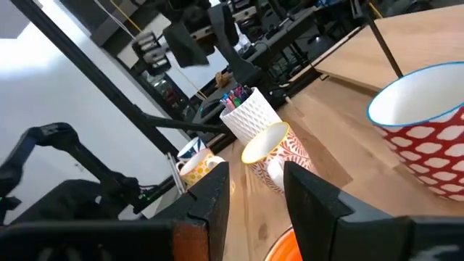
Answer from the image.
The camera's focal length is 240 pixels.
Looking down the gripper's axis, how far ahead of the tips is the orange round ceramic mug at (286,246)? [mm] Return JSON. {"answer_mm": 43}
What's the distance to the orange-patterned mug at (279,151) from the camera position? [mm] Return JSON. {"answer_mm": 304}
Tell me whether the orange round ceramic mug at (286,246) is left or right of the end effector. Return JSON. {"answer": "right"}
Figure out the distance from the fingertips to the white blue-rimmed mug at (416,108). [mm] Return JSON. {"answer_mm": 209}
How far laterally do the gripper fingers have to travel to be aligned with the orange-patterned mug at (279,151)? [mm] Return JSON. Count left as positive. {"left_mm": -44}
What's the gripper-frame vertical offset between the gripper's line and the orange round ceramic mug at (286,246)? [mm] Return JSON. Count down as positive. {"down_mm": 91}
